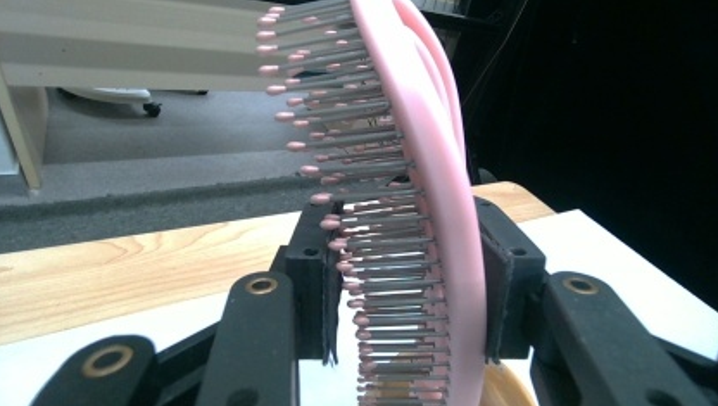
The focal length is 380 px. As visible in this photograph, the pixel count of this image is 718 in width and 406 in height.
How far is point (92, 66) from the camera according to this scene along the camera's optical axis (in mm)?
1025

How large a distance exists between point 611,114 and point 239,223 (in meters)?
1.20

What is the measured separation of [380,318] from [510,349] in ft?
0.10

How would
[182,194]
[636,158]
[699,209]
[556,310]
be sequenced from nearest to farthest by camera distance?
[556,310] < [699,209] < [636,158] < [182,194]

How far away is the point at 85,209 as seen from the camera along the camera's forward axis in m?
1.10

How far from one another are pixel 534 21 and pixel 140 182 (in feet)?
4.61

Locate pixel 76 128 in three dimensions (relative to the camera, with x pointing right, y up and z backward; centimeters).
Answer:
(-106.6, 28.0, -140.0)

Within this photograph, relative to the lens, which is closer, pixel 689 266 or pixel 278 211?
pixel 689 266

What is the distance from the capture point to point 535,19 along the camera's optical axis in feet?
3.98

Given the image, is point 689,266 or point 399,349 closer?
point 399,349

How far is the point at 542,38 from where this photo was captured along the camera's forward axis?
1.25 m

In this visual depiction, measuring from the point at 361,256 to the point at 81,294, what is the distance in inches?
10.27

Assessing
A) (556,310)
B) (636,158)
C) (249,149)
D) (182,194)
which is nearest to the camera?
(556,310)

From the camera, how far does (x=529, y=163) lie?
4.523 ft

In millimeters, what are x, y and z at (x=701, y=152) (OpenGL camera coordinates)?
(857, 125, -934)

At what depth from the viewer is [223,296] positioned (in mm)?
263

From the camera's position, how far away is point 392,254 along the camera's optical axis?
0.09 metres

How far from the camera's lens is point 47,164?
1.21 metres

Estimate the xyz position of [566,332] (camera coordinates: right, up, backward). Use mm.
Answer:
(34, -21, -61)

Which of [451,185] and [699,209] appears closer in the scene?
[451,185]

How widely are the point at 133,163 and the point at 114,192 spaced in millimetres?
178

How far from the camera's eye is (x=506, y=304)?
0.257 feet

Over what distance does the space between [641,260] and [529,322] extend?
46.5 cm
